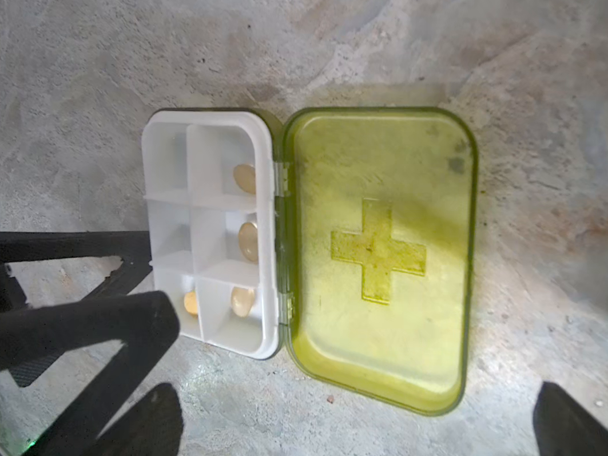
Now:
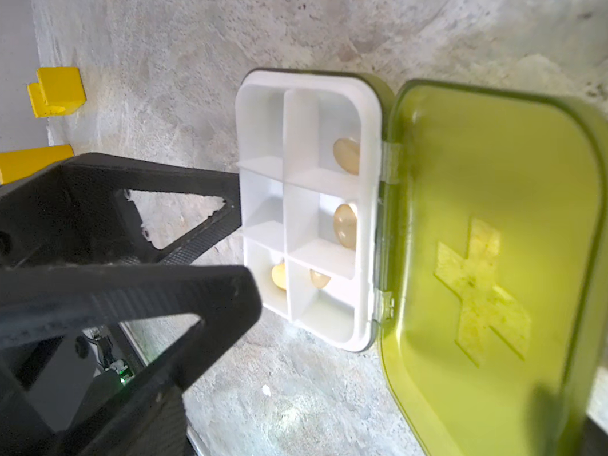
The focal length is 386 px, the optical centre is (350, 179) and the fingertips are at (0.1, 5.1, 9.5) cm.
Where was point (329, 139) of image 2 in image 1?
[229, 166]
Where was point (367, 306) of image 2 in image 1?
[273, 311]
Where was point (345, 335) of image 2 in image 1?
[255, 345]
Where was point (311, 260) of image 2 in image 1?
[221, 277]
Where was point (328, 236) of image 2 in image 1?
[234, 255]
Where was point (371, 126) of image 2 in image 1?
[263, 150]
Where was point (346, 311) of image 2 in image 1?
[254, 324]
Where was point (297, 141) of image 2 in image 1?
[200, 171]
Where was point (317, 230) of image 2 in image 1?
[225, 251]
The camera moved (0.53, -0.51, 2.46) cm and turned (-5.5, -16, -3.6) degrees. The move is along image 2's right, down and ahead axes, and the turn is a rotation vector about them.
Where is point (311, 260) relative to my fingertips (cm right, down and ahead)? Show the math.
Same point in image 1: (221, 277)
Lens distortion: small, but non-square pixels can throw off triangulation
Depth ≈ 15.5 cm
Right of the camera ≈ -1.5 cm
Down from the camera ≈ 3.0 cm
Offset = (right, down, depth) − fingertips = (-1.5, 3.0, 15.5) − (0.1, 5.1, 9.5) = (-1.6, -2.1, 6.0) cm
Would the fingertips close on that exact spot? no
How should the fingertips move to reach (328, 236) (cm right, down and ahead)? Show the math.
Same point in image 1: (234, 255)
Lens distortion: small, but non-square pixels can throw off triangulation
Depth ≈ 15.4 cm
Right of the camera ≈ -0.9 cm
Down from the camera ≈ 2.1 cm
Offset = (right, down, depth) − fingertips = (-0.9, 2.1, 15.4) − (0.1, 5.1, 9.5) = (-1.0, -3.0, 5.9) cm
Would the fingertips close on that exact spot? no
